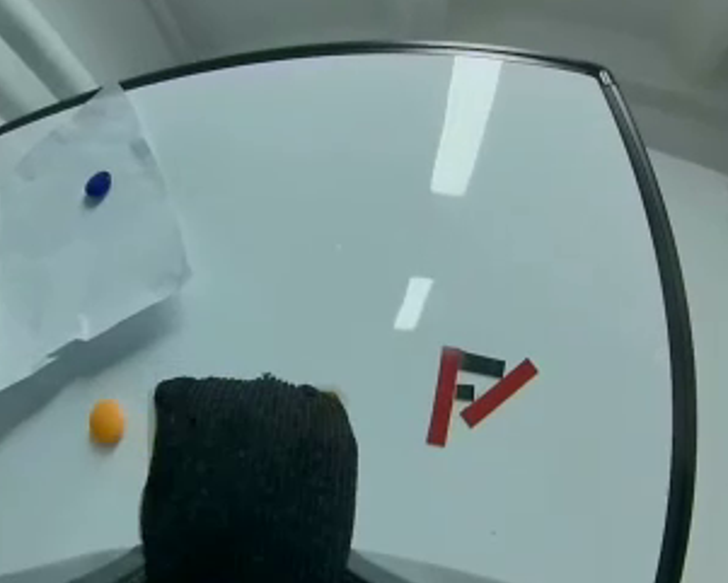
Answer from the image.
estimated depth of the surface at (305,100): 31.9 centimeters
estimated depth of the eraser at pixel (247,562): 6.6 centimeters
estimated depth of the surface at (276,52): 35.6 centimeters
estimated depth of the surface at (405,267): 24.4 centimeters
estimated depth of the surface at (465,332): 22.5 centimeters
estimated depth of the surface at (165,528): 7.0 centimeters
